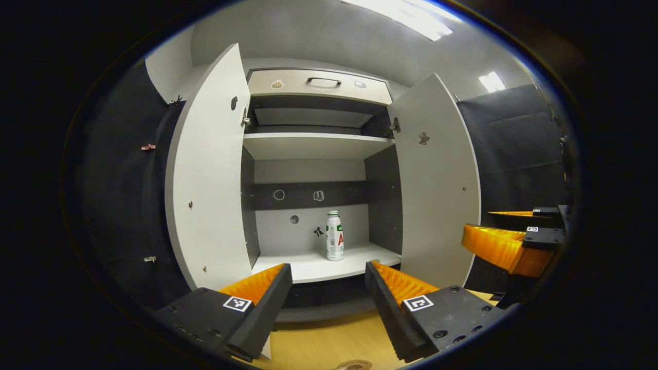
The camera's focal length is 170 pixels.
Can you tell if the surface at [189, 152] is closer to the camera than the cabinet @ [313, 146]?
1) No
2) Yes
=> 2)
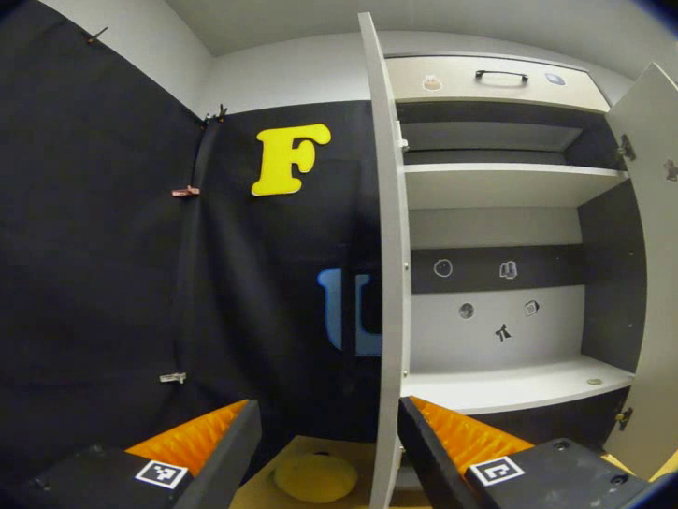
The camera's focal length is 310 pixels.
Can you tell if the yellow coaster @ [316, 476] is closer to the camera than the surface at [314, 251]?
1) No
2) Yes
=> 2)
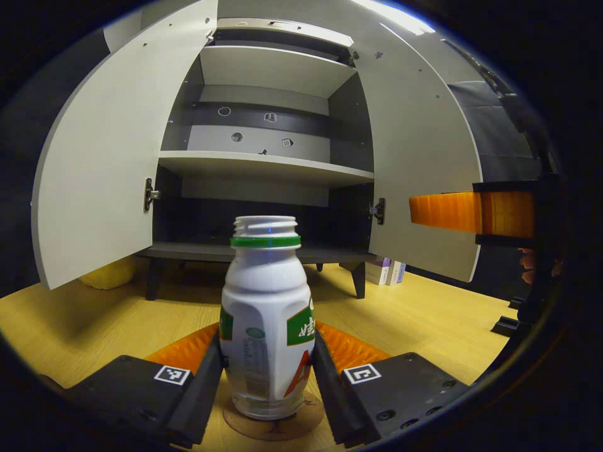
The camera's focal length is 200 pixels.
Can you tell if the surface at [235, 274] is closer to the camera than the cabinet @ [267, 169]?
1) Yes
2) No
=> 1)
